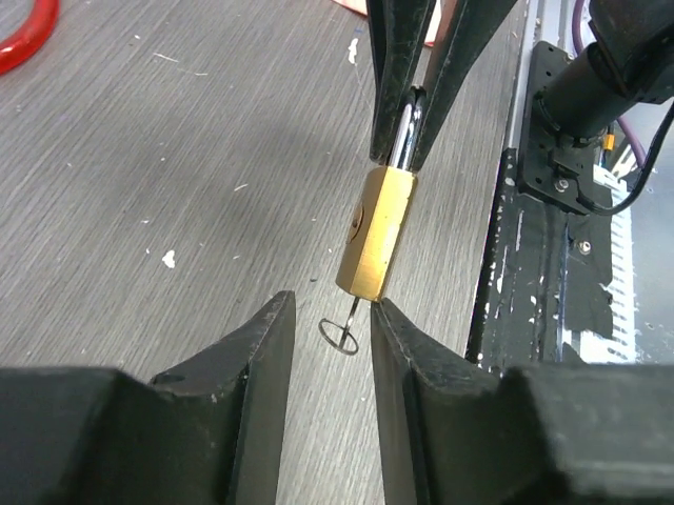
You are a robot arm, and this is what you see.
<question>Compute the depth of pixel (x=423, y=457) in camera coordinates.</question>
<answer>around 71 mm</answer>
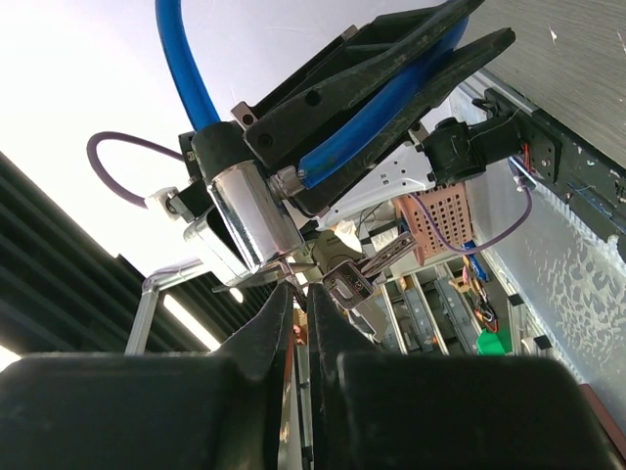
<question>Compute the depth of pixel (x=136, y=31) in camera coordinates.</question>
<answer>around 708 mm</answer>
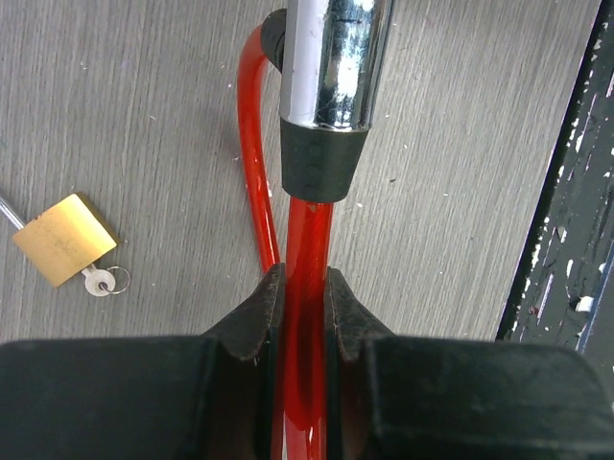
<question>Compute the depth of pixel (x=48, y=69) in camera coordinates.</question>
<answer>around 219 mm</answer>
